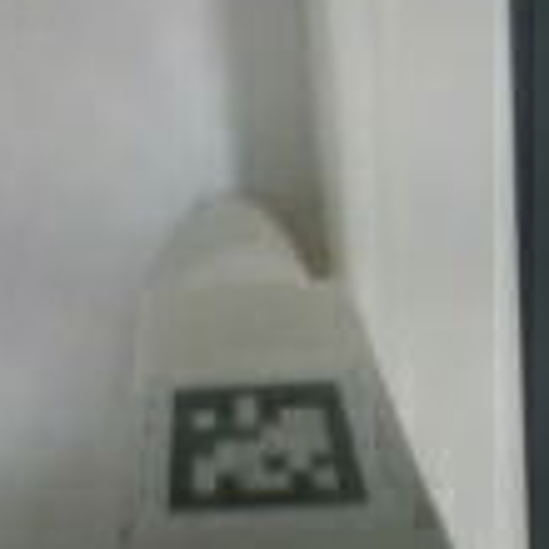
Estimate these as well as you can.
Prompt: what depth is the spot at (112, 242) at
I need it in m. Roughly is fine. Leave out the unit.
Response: 0.14

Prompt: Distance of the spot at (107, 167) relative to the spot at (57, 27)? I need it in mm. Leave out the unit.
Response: 16

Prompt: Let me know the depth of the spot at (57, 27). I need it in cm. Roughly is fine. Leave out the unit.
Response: 14

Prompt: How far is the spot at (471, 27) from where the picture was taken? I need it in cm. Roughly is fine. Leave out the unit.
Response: 12

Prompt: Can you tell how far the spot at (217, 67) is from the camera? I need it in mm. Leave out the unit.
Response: 144

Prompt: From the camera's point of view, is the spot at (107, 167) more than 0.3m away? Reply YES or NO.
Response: NO

